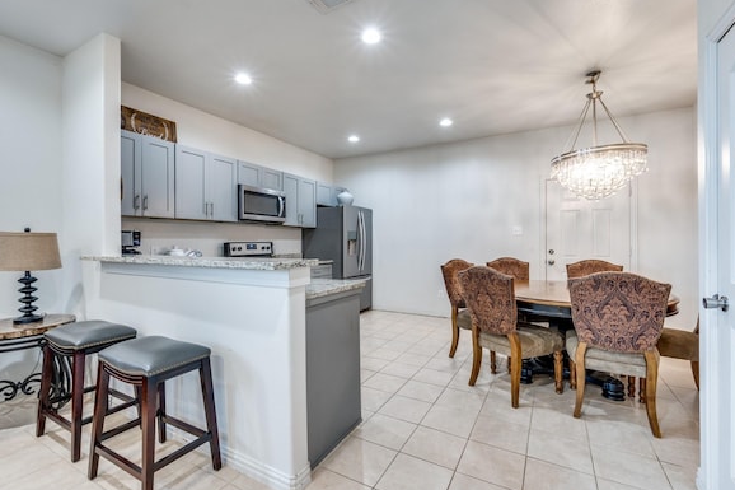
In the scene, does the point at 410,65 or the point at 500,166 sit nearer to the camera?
the point at 410,65

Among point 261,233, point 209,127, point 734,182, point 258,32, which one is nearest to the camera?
point 734,182

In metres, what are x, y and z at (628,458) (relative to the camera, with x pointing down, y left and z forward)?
(1.17, -1.43, 1.78)

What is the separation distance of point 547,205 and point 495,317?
105 inches

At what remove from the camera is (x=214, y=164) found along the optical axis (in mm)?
3524

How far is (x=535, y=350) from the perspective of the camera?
2.39 m

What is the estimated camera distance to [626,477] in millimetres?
1635

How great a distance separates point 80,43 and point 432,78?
9.33 feet

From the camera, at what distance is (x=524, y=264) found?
384cm

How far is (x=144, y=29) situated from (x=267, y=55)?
84cm

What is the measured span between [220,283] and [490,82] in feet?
9.70

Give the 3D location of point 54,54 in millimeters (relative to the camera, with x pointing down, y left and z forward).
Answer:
(-1529, 2512, 2585)

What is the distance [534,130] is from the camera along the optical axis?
4434 millimetres

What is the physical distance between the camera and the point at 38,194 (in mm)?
2512

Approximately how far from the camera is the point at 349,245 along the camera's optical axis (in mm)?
5011

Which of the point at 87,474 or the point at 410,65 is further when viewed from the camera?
the point at 410,65

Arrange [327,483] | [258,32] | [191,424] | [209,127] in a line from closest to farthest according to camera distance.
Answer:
[327,483], [191,424], [258,32], [209,127]

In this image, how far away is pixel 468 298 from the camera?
254 centimetres

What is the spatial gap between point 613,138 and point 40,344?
19.4ft

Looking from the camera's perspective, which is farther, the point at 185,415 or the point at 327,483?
the point at 185,415

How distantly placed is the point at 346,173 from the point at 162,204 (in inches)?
133

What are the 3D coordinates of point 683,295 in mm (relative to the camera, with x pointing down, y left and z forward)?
(583, -3623, 3722)

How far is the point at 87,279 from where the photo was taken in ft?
8.03
